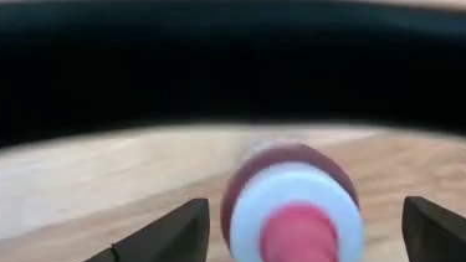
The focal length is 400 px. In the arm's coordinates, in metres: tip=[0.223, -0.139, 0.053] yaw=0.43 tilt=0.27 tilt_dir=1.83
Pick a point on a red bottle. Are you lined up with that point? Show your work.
Red bottle: at (291, 222)
Going straight down, the gripper lands at: (309, 217)
Offset right in the image ≈ -0.007 m
Offset up in the image ≈ 0.004 m
Image right, in the arm's axes = (cos(yaw), sin(yaw)) = (cos(0.43), sin(0.43)) = (0.909, 0.417)
Image up, in the arm's axes = (-sin(yaw), cos(yaw)) = (-0.417, 0.909)
Move = offset right × image right + offset up × image up = -0.007 × (0.909, 0.417) + 0.004 × (-0.417, 0.909) = (-0.008, 0.001) m
New position = tip + move = (0.223, -0.139) + (-0.008, 0.001) = (0.215, -0.138) m
Distance to move = √((-0.008)² + 0.001²) = 0.008 m
Lined up (within 0.02 m)? 0.008 < 0.02, so yes
